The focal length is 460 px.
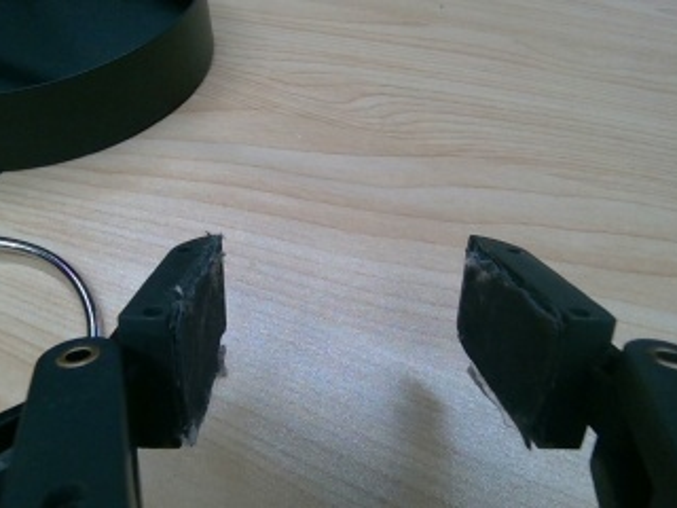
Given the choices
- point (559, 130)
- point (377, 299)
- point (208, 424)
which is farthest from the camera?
point (559, 130)

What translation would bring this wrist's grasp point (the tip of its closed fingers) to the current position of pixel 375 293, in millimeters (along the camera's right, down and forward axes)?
(10, 5, 25)

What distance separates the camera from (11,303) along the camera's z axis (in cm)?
12.6

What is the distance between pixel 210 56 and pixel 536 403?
0.19m

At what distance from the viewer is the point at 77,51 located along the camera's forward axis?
0.20 meters

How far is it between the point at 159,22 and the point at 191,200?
11.6 cm

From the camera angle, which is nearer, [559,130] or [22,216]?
[22,216]

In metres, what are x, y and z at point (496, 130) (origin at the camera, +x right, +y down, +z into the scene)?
(0.062, -0.049, 0.187)

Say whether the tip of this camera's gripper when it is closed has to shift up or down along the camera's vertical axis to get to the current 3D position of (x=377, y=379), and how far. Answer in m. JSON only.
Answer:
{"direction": "down", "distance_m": 0.026}

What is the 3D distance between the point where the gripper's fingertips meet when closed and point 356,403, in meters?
0.03

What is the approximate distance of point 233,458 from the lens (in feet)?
0.35

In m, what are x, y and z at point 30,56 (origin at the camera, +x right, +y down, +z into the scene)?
(-0.136, -0.088, 0.193)

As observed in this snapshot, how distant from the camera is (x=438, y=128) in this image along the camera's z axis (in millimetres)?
186

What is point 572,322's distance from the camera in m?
0.07

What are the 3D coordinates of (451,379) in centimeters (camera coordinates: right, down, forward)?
(2.9, 3.3, 12.3)

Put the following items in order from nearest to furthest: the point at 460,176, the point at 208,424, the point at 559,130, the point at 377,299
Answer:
1. the point at 208,424
2. the point at 377,299
3. the point at 460,176
4. the point at 559,130

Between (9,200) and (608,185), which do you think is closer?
(9,200)

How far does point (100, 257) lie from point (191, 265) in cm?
7.1

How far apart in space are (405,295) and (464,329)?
4.0 centimetres

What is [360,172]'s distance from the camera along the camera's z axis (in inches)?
6.60

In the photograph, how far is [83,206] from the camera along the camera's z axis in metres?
0.15

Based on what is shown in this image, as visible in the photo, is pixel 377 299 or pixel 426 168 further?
pixel 426 168

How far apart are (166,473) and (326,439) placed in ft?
0.12

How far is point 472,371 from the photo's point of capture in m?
0.12

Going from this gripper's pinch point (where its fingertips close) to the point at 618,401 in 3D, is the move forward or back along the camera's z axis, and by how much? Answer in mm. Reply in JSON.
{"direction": "back", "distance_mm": 46}

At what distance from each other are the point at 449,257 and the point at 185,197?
9.0cm

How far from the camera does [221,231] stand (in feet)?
0.48
